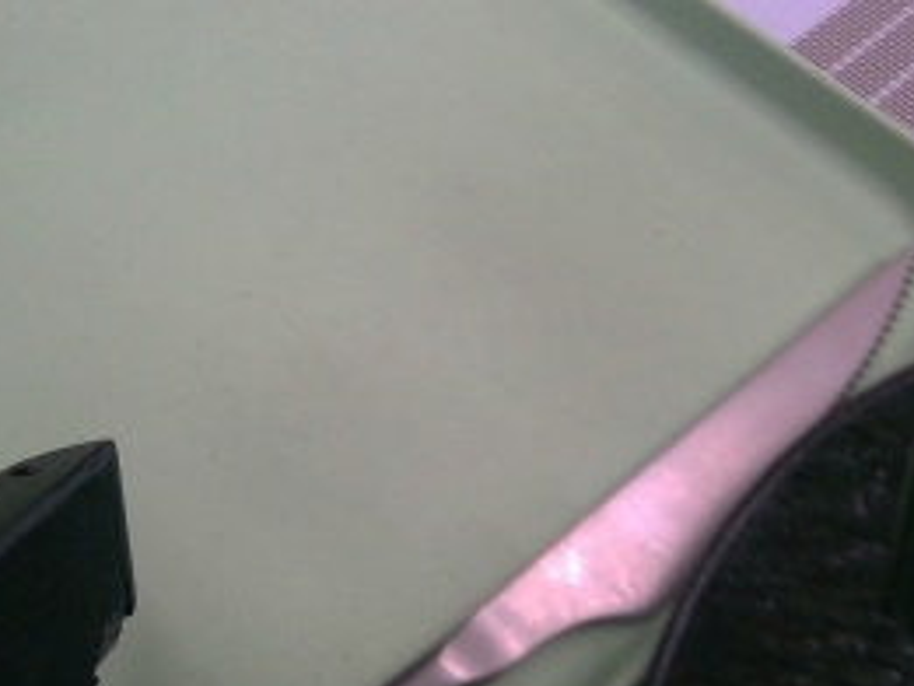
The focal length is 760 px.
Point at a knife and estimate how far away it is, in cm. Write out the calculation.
Pixel: (621, 565)
Edge pixels: (559, 539), (625, 617)
Size in pixels = √((625 − 559)² + (617 − 539)²) = 102 px
Physical size ≈ 1.8 cm
Distance = focal length × physical size / size in pixels = 760 × 1.8 / 102 = 13.4 cm
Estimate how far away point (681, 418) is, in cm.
15.4
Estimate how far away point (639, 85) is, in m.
0.185
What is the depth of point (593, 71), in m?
0.187
